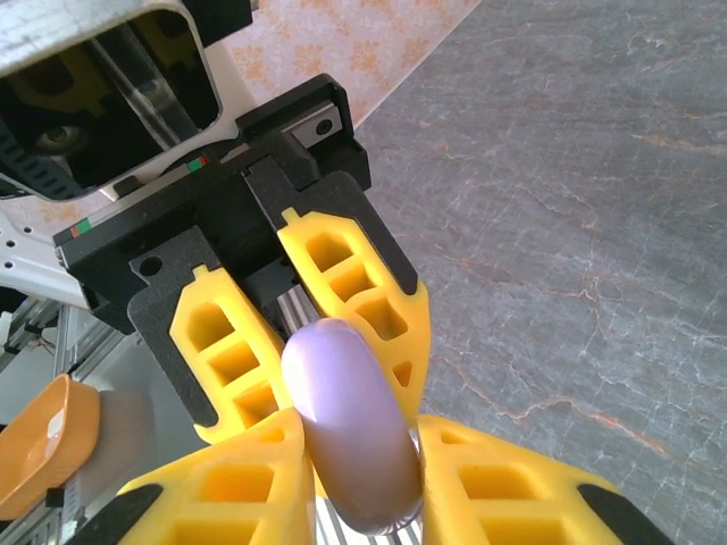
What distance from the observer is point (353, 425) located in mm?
83

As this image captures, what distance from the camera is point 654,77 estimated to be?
1.434 ft

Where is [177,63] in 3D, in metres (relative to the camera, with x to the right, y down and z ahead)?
(-0.035, -0.038, 0.081)

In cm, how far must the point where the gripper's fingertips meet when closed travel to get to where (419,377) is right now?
2.4

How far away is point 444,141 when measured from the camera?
22.51 inches

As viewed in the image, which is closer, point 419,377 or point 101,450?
point 419,377

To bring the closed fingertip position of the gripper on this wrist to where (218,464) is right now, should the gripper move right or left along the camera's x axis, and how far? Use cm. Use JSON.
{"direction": "left", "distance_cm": 2.4}

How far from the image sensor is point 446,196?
52.7 cm

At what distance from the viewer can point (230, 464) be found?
0.07 meters

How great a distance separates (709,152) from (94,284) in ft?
1.50

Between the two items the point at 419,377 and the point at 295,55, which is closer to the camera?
the point at 419,377

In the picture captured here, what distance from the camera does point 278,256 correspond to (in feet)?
0.51

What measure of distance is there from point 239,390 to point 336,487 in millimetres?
37

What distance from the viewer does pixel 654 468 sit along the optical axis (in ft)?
1.00

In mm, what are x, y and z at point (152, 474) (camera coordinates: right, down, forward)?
(-33, 31, 66)

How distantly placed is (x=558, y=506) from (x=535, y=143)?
48.7 cm

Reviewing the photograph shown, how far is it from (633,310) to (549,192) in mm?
148

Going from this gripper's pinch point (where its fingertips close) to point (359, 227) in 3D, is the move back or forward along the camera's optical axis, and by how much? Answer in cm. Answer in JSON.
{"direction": "forward", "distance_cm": 2.6}

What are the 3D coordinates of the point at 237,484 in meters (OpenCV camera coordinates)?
(-0.021, 0.035, 0.071)

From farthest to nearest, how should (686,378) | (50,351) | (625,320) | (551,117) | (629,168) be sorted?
1. (50,351)
2. (551,117)
3. (629,168)
4. (625,320)
5. (686,378)

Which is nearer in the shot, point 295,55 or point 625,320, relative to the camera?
point 625,320

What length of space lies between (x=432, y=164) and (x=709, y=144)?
284 millimetres

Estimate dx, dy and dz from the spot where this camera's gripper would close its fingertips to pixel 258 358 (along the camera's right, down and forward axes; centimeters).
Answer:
(-2.7, -1.3, 1.5)

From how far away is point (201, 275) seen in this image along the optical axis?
0.11m

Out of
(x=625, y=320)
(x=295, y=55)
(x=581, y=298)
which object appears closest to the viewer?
(x=625, y=320)

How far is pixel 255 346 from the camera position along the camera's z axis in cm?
10.9

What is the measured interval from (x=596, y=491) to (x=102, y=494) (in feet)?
2.60
